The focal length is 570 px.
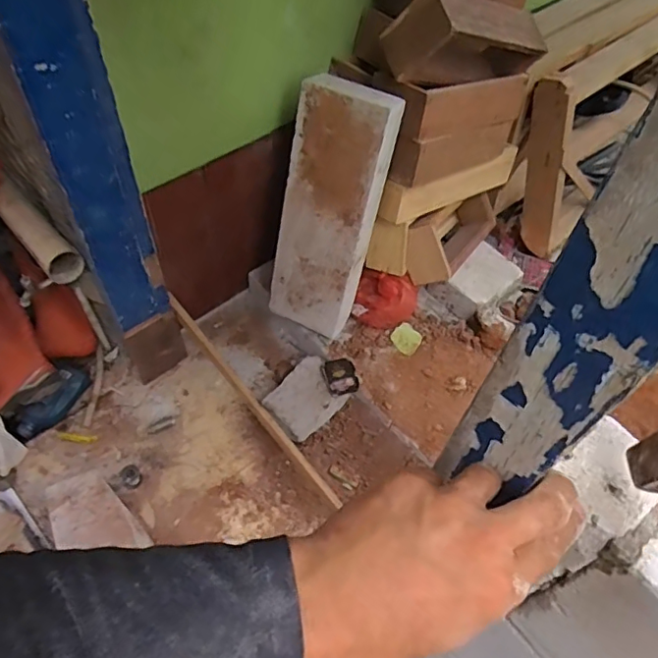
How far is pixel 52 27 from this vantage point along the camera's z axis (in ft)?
2.89

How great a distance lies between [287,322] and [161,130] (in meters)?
0.68

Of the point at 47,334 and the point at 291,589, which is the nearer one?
the point at 291,589

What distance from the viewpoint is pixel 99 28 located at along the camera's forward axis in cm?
89.6

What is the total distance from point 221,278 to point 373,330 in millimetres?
461

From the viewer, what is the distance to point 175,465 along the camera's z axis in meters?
1.39

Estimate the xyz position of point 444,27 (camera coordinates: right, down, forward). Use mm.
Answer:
(224, -584, 1099)

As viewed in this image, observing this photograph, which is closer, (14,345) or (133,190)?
(133,190)

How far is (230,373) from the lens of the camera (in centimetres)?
135.6

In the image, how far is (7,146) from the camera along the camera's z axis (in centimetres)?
127.9

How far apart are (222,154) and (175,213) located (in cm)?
17.3

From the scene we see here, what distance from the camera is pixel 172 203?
1258 millimetres

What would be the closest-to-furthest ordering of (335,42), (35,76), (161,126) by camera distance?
(35,76), (161,126), (335,42)

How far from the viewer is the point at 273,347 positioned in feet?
5.27

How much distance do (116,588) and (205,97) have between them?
1.09m

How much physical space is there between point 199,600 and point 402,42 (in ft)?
3.82

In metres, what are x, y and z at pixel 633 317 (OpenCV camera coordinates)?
(0.107, -0.004, 0.199)

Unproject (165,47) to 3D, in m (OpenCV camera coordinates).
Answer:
(-0.294, -0.507, 1.020)

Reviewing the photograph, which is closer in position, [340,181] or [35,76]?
[35,76]

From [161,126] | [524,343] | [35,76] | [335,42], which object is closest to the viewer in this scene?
[524,343]

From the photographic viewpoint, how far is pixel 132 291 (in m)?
1.28

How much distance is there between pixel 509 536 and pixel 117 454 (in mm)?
1277

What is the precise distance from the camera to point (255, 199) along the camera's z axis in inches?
59.25
